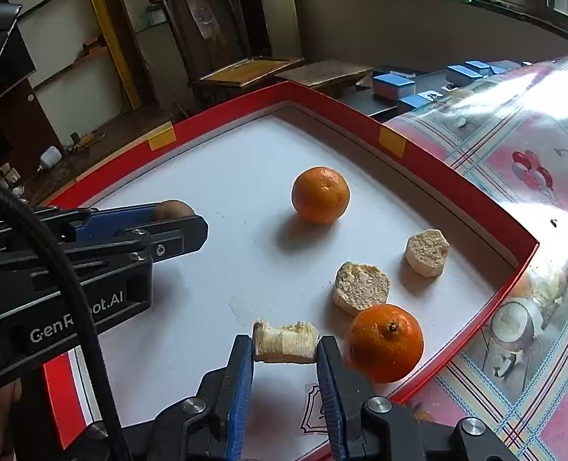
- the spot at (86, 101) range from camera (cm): 146.7
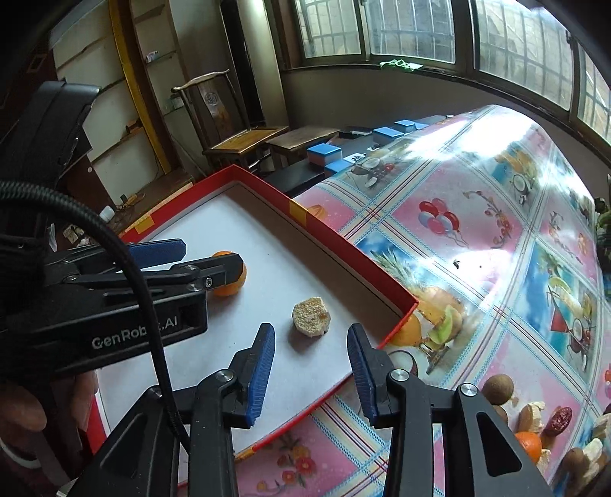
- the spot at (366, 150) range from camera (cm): 29.9
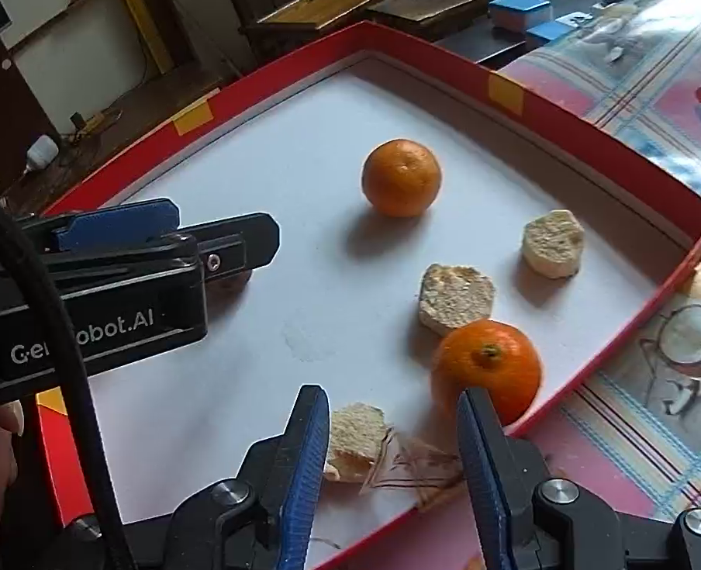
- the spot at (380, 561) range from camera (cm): 13.3
